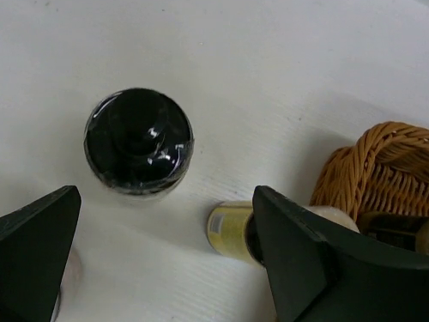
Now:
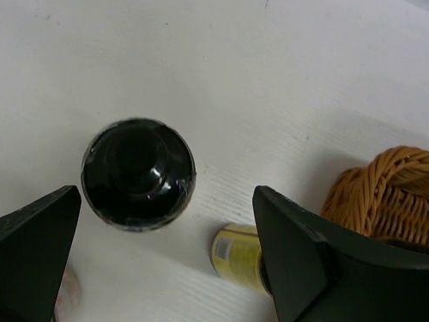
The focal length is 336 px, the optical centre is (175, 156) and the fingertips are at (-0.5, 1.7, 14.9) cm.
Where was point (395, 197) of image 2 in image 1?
[384, 175]
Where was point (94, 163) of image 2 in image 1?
[97, 128]
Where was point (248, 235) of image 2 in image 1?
[239, 208]
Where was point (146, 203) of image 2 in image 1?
[146, 167]
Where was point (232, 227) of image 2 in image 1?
[227, 204]
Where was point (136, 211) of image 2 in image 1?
[138, 172]
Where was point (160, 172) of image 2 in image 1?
[160, 132]
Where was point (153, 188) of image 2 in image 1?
[154, 150]
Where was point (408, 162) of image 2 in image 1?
[395, 137]
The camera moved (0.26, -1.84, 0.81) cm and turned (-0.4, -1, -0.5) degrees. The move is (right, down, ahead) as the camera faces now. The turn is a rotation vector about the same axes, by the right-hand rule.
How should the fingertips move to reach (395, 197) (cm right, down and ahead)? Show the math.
Match in image 1: (384, 175)
Lens distortion: small
Corrected for the turn = (384, 175) rotated by (0.4, 1, 0.5) degrees = (392, 175)
Shift in y = 175 − 197 = -22 px
Pixels from centre = 175 − 156 = 19 px
Depth = (focal length × move down − pixels from centre × move ahead) ÷ shift = (336 × (-1.84) − 19 × 0.81) ÷ (-22) = (-618.24 − 15.39) ÷ (-22) = -633.63 ÷ (-22) = 28.8 cm
Right of the camera ≈ 19.1 cm
Down from the camera ≈ 3.6 cm
Offset = (right, down, depth) − fingertips = (19.1, 3.6, 28.8) − (-0.5, 1.7, 14.9) = (19.6, 1.9, 13.9) cm
Between the fingers? no
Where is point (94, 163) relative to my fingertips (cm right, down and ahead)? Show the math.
Match in image 1: (97, 128)
Lens distortion: small
Corrected for the turn = (97, 128) rotated by (0.4, 1, 0.5) degrees = (103, 125)
Shift in y = 125 − 163 = -38 px
Pixels from centre = 125 − 156 = -31 px
Depth = (focal length × move down − pixels from centre × move ahead) ÷ shift = (336 × (-1.84) − (-31) × 0.81) ÷ (-38) = (-618.24 − (-25.11)) ÷ (-38) = -593.13 ÷ (-38) = 15.6 cm
Right of the camera = (x − centre x) × depth ÷ focal length = (94 − 175) × 15.6 ÷ 336 = -3.8 cm
Down from the camera = (y − centre y) × depth ÷ focal length = (163 − 156) × 15.6 ÷ 336 = 0.3 cm
Offset = (right, down, depth) − fingertips = (-3.8, 0.3, 15.6) − (-0.5, 1.7, 14.9) = (-3.3, -1.4, 0.7) cm
Between the fingers? maybe
